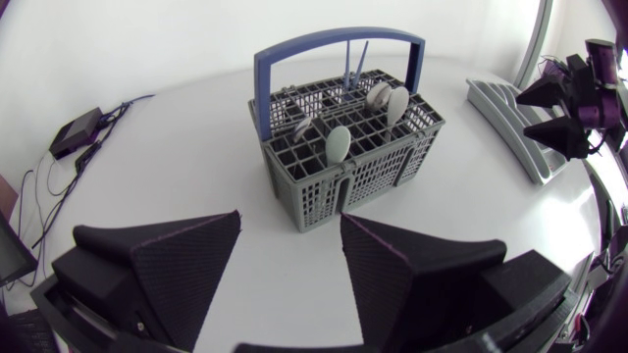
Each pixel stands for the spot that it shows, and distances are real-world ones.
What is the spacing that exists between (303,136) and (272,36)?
0.462 metres

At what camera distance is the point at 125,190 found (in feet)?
1.057

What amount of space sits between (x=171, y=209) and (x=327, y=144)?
0.269m

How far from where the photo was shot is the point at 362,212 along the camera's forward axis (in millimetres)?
299

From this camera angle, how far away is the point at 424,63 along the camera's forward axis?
0.643m

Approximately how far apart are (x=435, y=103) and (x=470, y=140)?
0.448 feet

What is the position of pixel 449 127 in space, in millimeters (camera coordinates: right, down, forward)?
(323, -71, 417)

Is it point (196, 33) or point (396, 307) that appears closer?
point (396, 307)

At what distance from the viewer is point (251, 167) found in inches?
14.04

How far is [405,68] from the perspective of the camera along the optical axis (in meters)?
0.600

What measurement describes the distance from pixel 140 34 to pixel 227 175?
1.597 ft

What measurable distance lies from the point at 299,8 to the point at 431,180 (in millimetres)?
527

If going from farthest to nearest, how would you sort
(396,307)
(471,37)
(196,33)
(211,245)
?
1. (471,37)
2. (196,33)
3. (211,245)
4. (396,307)

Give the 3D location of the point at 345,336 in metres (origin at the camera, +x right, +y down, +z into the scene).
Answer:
(0.046, 0.200, 0.190)

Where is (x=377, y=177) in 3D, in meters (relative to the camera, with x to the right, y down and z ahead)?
(0.089, 0.022, 0.264)

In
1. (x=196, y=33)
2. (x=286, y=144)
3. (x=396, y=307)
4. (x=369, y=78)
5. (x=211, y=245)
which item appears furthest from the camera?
(x=196, y=33)

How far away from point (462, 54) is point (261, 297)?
1102 millimetres

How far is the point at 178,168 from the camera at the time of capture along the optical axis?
35.8cm

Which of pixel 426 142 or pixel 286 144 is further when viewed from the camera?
pixel 426 142

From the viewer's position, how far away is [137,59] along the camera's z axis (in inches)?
17.88

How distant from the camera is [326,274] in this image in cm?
24.4

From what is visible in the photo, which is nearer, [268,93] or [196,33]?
[268,93]

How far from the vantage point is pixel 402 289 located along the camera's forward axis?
41 millimetres
